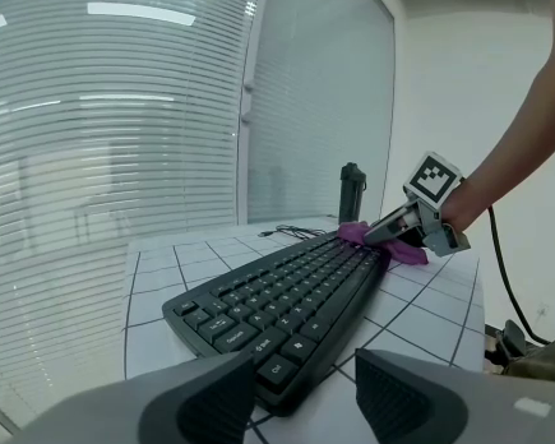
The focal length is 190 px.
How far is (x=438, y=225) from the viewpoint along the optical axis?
0.229 metres

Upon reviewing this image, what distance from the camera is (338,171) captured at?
92.1 centimetres

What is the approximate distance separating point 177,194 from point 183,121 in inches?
7.83

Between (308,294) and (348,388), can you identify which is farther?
(308,294)

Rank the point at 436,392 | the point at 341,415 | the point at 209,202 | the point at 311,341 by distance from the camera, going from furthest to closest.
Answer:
the point at 209,202 > the point at 311,341 > the point at 341,415 > the point at 436,392

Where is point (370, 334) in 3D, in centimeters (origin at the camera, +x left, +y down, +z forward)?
(-8.3, 10.1, 14.1)

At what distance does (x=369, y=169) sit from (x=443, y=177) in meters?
0.965

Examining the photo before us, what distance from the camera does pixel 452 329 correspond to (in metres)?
0.130

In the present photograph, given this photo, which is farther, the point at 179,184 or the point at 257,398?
the point at 179,184

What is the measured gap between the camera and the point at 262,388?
0.271ft

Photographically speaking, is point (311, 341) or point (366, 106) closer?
point (311, 341)

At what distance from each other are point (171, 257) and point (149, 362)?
9.73 inches

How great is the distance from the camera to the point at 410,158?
43.13 inches

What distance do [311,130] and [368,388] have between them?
854 mm

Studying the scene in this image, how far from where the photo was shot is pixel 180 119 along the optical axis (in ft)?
1.631

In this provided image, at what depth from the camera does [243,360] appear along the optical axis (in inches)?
2.95

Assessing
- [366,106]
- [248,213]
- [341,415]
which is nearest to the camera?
[341,415]

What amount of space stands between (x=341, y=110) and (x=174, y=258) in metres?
0.938

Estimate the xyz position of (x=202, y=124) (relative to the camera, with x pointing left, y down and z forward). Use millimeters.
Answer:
(217, -281, 534)

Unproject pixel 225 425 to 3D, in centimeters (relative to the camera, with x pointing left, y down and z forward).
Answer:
(2.5, 8.0, 5.2)

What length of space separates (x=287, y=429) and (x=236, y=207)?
0.604 m

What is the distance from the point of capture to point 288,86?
672mm

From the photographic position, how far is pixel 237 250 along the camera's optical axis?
14.75 inches
